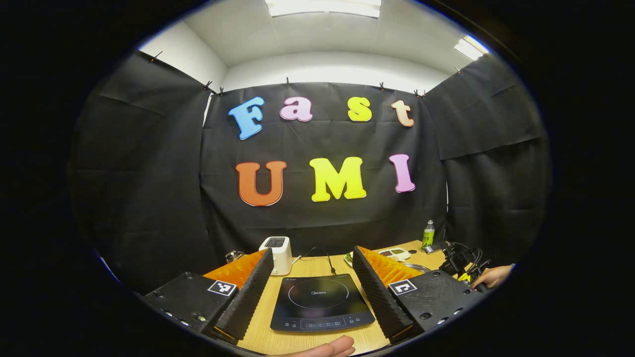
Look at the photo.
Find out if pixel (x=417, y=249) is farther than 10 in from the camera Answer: Yes.
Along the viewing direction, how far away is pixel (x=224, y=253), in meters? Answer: 0.777
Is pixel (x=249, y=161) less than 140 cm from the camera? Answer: Yes.
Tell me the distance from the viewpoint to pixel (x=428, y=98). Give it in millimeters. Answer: 1025
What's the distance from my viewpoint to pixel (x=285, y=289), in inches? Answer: 16.1
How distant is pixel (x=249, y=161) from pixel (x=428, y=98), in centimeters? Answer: 167.5
